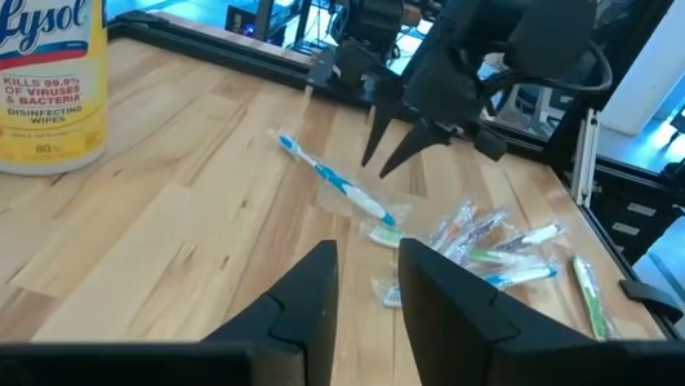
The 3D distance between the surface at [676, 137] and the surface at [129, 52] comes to 483 cm.
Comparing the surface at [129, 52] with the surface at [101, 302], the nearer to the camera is the surface at [101, 302].
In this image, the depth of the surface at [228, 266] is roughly 32 cm.
